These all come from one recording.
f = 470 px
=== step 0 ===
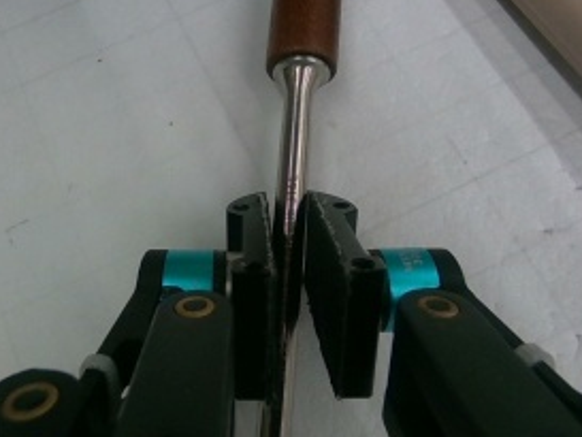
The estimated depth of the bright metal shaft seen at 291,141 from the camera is 4 inches.
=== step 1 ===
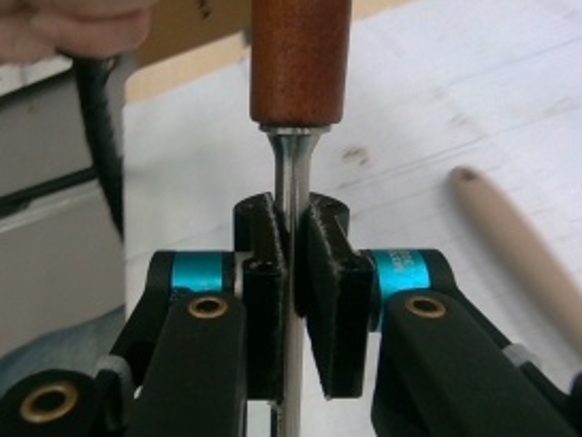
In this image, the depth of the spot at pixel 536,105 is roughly 13 inches.
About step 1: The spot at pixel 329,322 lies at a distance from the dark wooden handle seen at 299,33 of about 2 inches.
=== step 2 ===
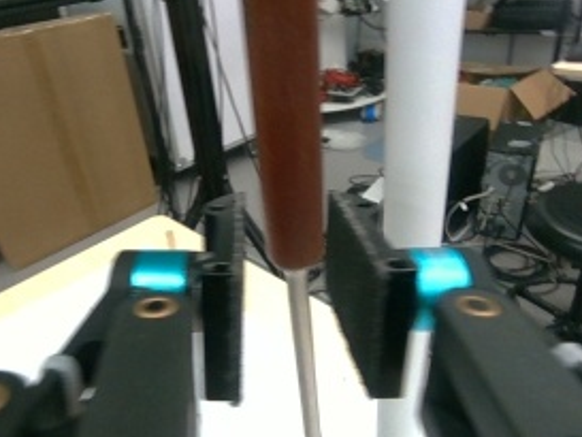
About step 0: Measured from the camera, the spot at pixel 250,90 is 5 inches away.
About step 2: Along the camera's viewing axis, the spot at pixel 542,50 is 112 inches out.
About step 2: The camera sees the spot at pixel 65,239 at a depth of 76 inches.
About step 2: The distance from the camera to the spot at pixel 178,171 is 90 inches.
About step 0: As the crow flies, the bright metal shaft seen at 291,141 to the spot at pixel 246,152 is 1 inch.
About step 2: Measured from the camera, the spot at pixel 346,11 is 113 inches away.
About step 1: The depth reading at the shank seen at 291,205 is 4 inches.
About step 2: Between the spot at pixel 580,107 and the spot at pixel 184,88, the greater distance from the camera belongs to the spot at pixel 580,107.
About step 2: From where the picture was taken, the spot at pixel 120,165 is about 80 inches away.
